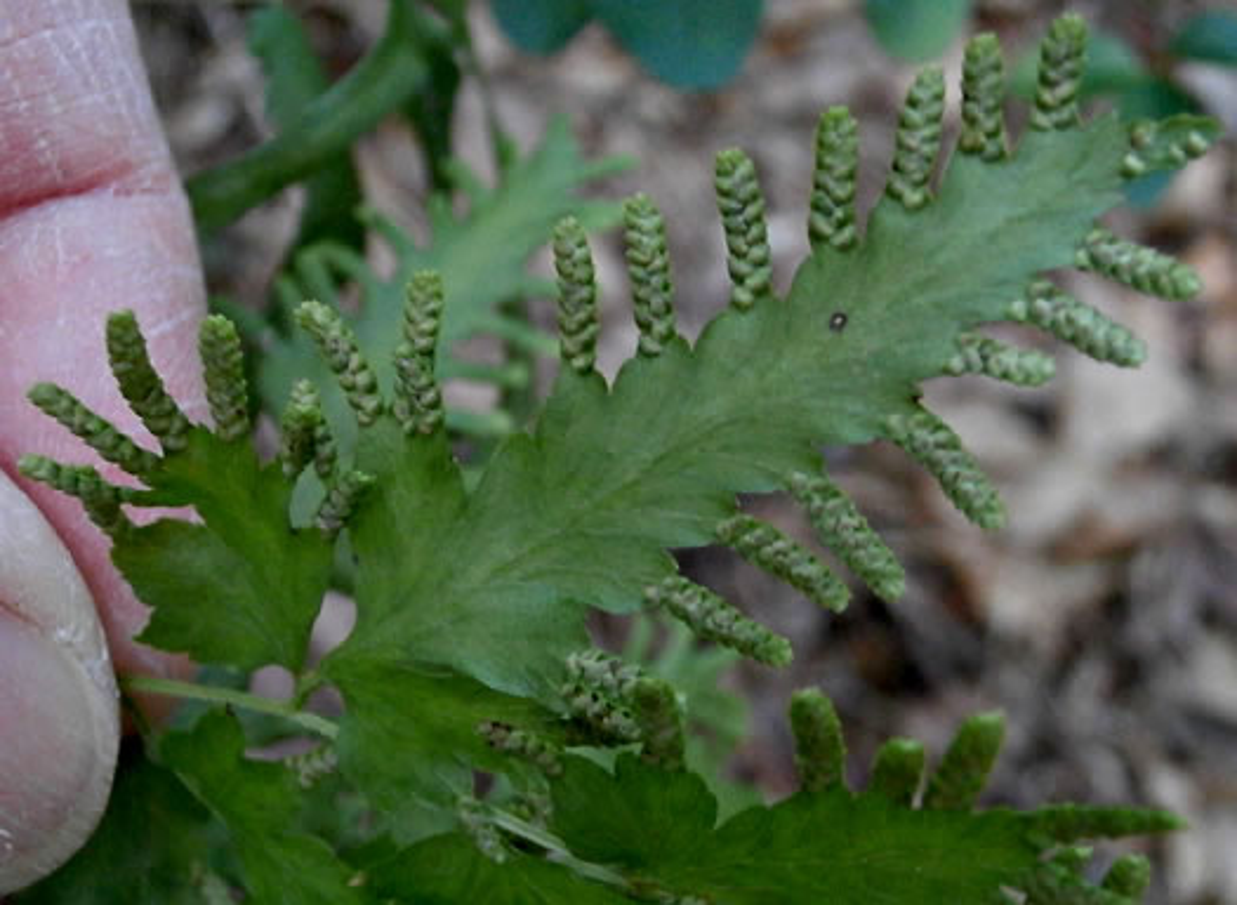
**Question:** What's the grasp width for the green fern leaf at (460, 262) (mm)? A rough figure will do. Answer in JSON.
**Answer:** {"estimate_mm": 16}

**Question:** what depth is the fertile frond segment at (649, 274) at
In mm, please. A rough figure will do. Answer in JSON.
**Answer:** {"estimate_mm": 91}

